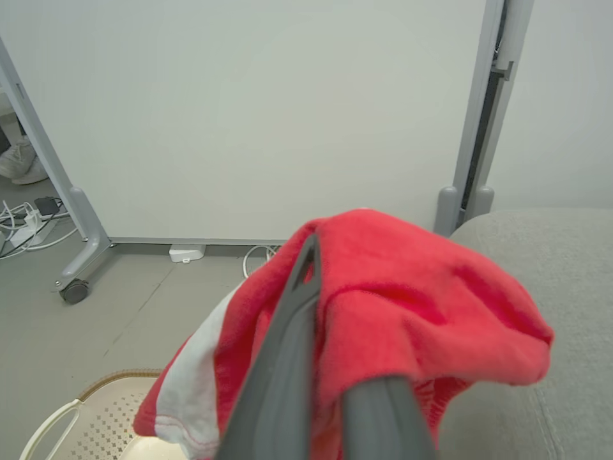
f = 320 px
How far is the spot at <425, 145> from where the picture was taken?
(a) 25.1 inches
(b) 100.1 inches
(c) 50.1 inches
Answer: a
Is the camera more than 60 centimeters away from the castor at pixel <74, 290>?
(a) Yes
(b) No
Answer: a
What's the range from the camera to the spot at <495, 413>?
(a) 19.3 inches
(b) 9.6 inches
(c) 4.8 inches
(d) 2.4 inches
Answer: b
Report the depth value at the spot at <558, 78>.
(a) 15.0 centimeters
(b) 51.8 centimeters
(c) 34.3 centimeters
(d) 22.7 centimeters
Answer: b
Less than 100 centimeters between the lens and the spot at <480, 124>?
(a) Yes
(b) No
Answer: a
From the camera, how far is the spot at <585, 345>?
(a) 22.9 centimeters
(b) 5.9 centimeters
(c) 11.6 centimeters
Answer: a
